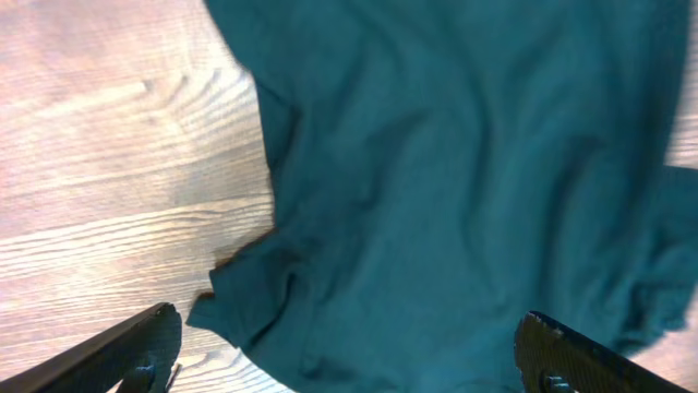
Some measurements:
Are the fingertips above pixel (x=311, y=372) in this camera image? yes
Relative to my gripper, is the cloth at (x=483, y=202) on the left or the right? right
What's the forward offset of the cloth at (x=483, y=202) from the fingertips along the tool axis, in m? about 0.262 m
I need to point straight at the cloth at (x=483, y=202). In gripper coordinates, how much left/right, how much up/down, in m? 0.140 m to the right, then 0.097 m down
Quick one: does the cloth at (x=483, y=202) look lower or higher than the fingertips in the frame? higher
